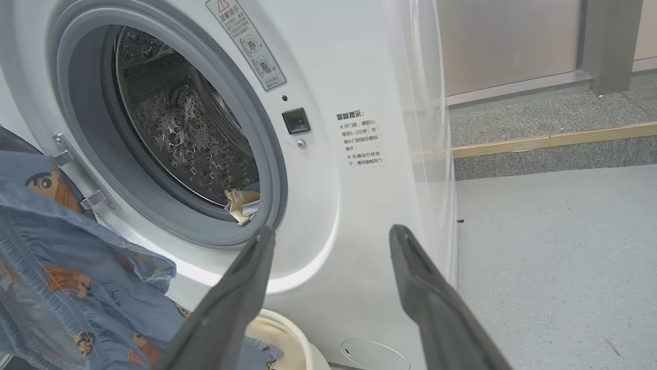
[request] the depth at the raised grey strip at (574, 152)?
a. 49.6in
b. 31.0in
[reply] b. 31.0in
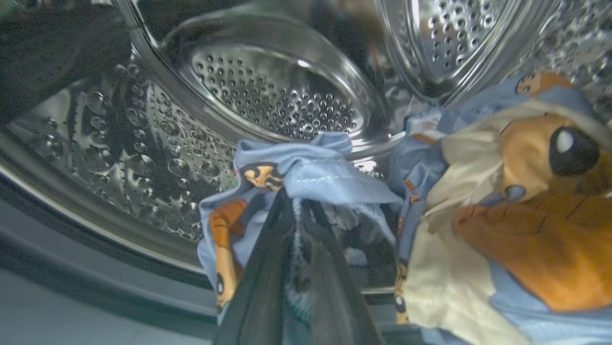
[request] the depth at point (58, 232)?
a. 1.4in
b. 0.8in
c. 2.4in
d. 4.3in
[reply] d. 4.3in
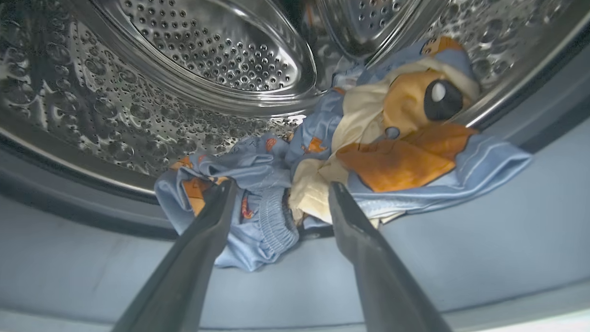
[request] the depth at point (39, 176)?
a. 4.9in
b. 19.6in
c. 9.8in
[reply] a. 4.9in
